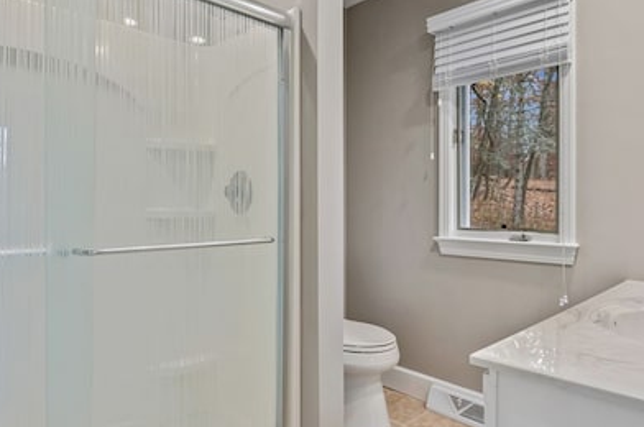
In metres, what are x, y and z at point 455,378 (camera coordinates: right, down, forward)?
(0.71, 0.86, 2.41)

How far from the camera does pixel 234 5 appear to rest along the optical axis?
1.69 m

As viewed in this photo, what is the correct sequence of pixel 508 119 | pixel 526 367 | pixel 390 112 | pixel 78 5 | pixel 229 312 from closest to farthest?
pixel 526 367
pixel 78 5
pixel 229 312
pixel 508 119
pixel 390 112

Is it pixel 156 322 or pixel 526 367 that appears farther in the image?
pixel 156 322

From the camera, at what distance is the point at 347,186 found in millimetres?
3067

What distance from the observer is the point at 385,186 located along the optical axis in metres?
2.80

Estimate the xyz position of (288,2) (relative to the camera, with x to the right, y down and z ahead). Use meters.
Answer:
(-0.12, -0.83, 1.90)

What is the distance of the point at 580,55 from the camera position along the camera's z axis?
1.91 m

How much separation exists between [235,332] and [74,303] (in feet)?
1.74

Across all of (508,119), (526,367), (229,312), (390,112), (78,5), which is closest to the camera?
(526,367)

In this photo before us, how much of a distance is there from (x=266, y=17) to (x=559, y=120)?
1.31 metres

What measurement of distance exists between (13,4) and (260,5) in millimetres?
730

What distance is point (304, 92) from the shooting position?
6.03 feet

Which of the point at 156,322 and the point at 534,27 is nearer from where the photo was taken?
the point at 156,322

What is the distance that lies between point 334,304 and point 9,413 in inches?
39.2

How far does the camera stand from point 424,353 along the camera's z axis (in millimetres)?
2579

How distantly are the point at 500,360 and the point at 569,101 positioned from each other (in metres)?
1.46

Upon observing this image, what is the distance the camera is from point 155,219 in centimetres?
154

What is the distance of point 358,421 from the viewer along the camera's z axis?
2246mm

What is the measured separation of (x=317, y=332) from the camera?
181 cm

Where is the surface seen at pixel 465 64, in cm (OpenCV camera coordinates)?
(72, -74, 228)

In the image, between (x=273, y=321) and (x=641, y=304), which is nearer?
(x=641, y=304)

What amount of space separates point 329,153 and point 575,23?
121 centimetres
